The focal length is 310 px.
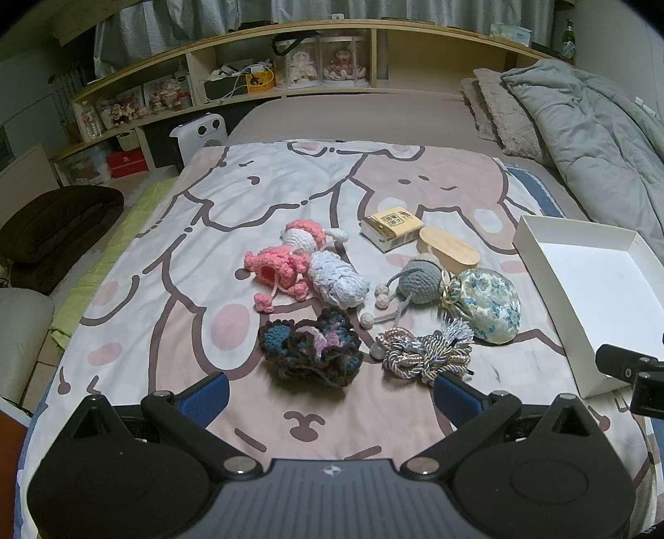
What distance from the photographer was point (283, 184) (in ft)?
1.714

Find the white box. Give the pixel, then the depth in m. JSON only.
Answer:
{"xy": [540, 257], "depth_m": 0.333}

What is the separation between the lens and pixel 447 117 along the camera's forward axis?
818mm

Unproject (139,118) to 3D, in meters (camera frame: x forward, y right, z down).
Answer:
(1.048, -0.895, -0.857)

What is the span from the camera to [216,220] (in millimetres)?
448

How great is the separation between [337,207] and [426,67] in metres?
1.117

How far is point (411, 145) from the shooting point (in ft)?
2.172

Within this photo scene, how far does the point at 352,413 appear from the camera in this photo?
0.260 metres

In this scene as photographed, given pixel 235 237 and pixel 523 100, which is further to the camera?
pixel 523 100

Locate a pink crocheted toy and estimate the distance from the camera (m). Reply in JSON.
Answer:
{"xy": [280, 270], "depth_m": 0.329}

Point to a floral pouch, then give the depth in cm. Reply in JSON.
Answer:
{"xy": [488, 305], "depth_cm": 30.0}

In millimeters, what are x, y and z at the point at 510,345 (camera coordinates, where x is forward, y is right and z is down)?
(300, 199, 49)

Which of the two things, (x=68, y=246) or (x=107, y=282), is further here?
(x=68, y=246)

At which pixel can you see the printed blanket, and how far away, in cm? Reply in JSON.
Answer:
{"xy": [174, 290], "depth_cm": 34.8}

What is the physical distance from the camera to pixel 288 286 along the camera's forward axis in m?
0.347

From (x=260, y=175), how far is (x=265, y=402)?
0.442 m

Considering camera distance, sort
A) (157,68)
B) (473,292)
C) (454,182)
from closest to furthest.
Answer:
(473,292) < (454,182) < (157,68)

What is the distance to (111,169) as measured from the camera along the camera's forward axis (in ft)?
3.913

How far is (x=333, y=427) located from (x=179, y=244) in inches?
13.25

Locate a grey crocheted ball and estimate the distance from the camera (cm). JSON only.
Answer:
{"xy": [421, 282], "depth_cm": 31.8}

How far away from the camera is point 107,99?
3.186ft

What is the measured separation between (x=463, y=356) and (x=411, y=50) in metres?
1.352

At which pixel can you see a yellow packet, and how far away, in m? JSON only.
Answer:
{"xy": [392, 228], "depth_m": 0.397}
